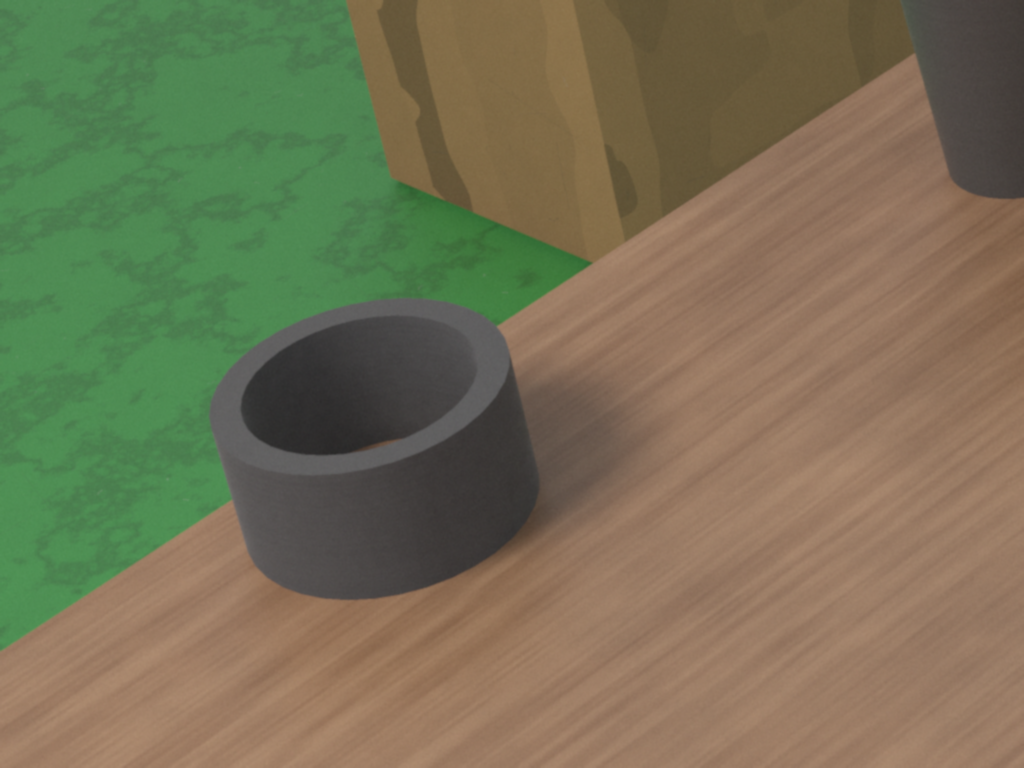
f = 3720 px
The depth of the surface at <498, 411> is 114.2 centimetres.
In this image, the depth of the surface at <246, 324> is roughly 270.0 centimetres.
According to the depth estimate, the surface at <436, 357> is 119.3 centimetres from the camera.
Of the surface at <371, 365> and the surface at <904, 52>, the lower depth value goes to the surface at <371, 365>.
